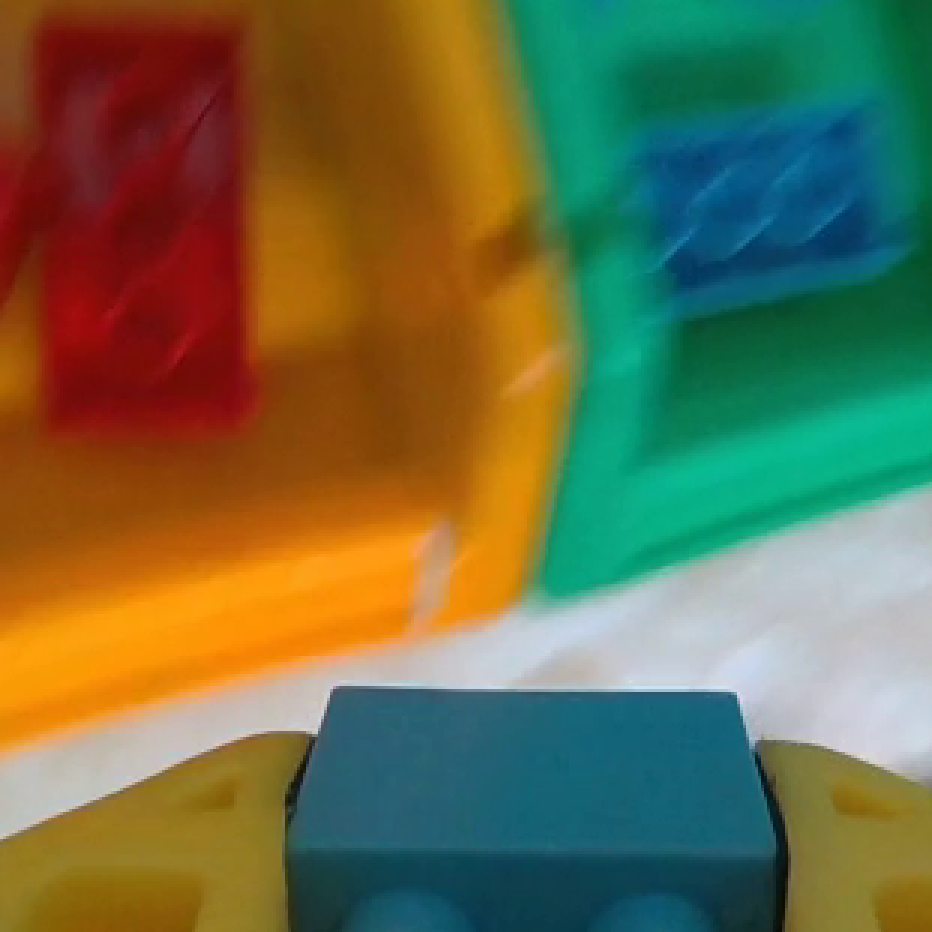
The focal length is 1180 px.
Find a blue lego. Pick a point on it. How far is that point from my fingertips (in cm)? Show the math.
Where the fingertips would meet: pixel (535, 808), depth: about 9.4 cm
Blue lego: pixel (531, 849), depth: about 6.8 cm
Forward = object depth - fingertip depth = 6.8 - 9.4 = -2.6 cm
Right of the fingertips: about 0.0 cm
Down from the fingertips: about -0.7 cm
Total distance = sqrt(forward^2 + right^2 + down^2) = sqrt((-2.6)^2 + 0.0^2 + (-0.7)^2) = 2.7 cm
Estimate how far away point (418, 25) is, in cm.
14.3
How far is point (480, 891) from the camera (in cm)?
6.9
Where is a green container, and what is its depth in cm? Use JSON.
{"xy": [846, 460], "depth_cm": 20.3}
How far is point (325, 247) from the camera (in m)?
0.212
